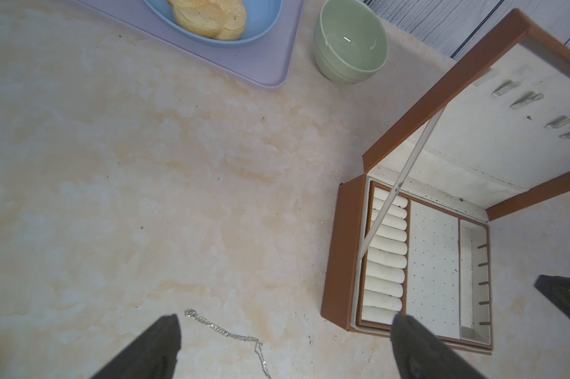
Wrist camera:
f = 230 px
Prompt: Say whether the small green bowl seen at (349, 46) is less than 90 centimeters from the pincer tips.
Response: Yes

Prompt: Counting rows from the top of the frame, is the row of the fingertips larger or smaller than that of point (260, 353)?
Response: Smaller

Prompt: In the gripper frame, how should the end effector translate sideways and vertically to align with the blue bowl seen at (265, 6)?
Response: Left: 1.8 centimeters / up: 16.1 centimeters

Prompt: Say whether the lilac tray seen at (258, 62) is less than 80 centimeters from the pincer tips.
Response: Yes

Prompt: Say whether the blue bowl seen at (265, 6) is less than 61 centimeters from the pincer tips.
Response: Yes

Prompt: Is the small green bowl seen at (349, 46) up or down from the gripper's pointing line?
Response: Up

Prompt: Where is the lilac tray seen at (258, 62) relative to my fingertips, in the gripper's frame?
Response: Left: 2.7 centimeters / up: 9.3 centimeters / forward: 30.6 centimeters

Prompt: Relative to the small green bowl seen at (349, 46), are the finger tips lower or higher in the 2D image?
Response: Lower

